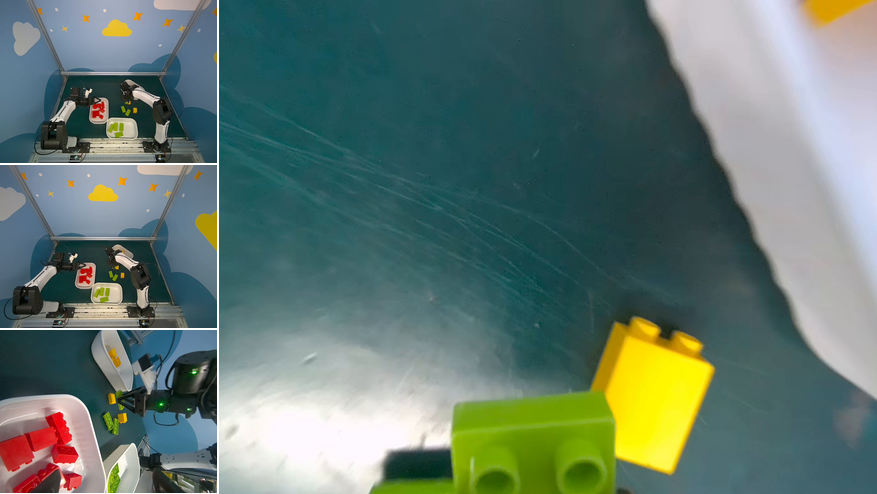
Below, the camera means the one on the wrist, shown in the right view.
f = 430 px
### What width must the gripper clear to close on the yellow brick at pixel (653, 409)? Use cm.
3.6 centimetres

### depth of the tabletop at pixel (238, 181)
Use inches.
5.5 inches

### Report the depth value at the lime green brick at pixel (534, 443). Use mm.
81 millimetres

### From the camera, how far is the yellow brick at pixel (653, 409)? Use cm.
14.7 centimetres

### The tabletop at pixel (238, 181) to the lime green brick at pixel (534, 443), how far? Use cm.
12.4 centimetres

